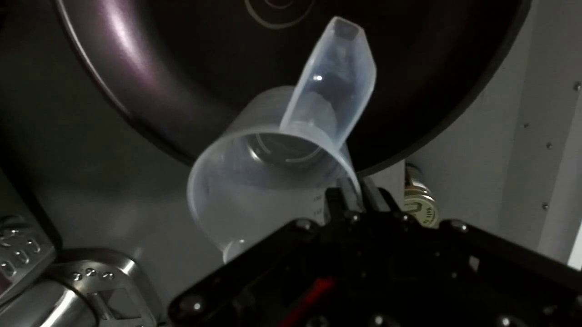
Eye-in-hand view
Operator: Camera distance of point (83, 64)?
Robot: 0.242 metres.
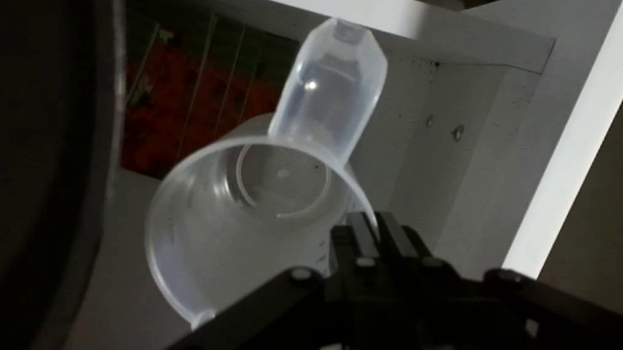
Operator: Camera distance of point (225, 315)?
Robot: 0.101 metres.
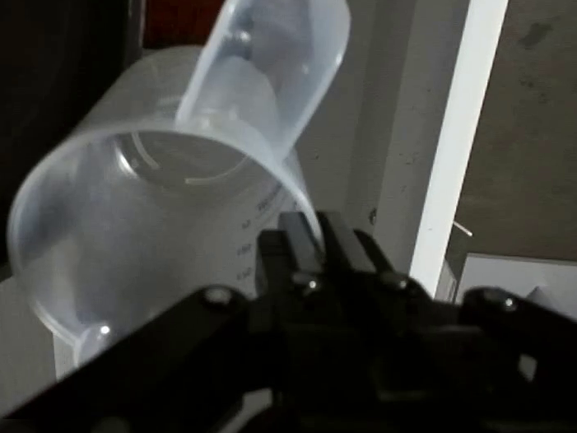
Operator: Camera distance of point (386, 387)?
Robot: 0.097 metres.
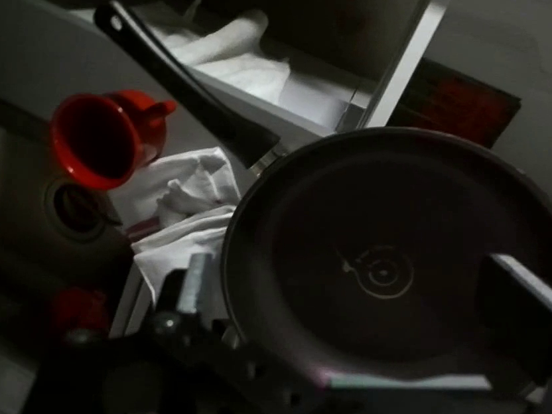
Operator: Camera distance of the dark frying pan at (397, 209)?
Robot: 0.468 metres.
